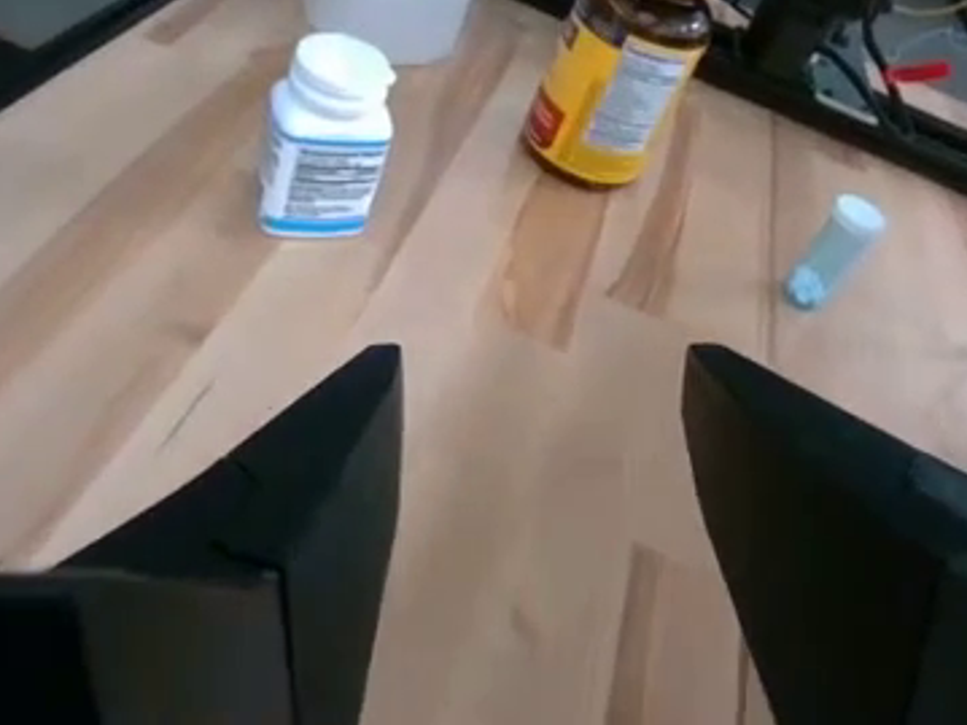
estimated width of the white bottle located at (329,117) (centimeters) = 5.0
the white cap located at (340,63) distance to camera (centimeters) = 36.0
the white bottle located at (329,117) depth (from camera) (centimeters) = 35.9
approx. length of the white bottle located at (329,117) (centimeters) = 9.0
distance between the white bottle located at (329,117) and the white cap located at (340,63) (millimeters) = 23
